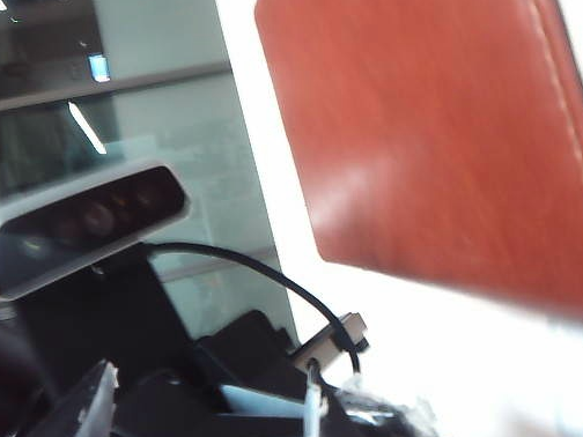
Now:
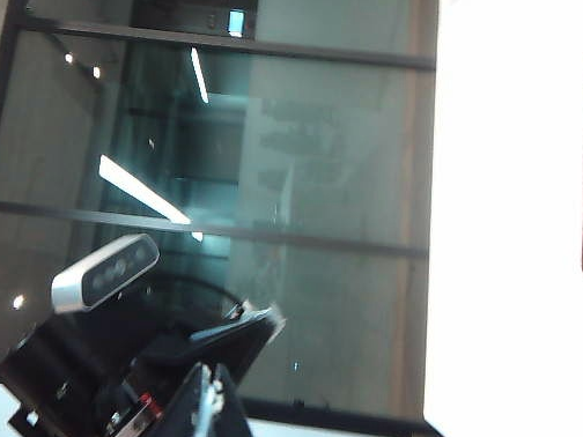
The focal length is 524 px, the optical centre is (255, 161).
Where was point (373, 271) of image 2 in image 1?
hidden
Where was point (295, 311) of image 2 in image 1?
hidden
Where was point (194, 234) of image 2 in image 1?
hidden
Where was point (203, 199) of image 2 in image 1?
hidden
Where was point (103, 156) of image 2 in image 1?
out of view
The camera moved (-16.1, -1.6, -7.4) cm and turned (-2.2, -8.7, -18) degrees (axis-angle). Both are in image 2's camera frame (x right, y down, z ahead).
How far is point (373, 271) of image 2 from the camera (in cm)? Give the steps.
In image 1: hidden, so can't triangulate
Depth by eye ≈ 256.7 cm
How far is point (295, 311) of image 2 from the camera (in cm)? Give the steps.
In image 1: hidden, so can't triangulate
Depth by eye ≈ 257.9 cm
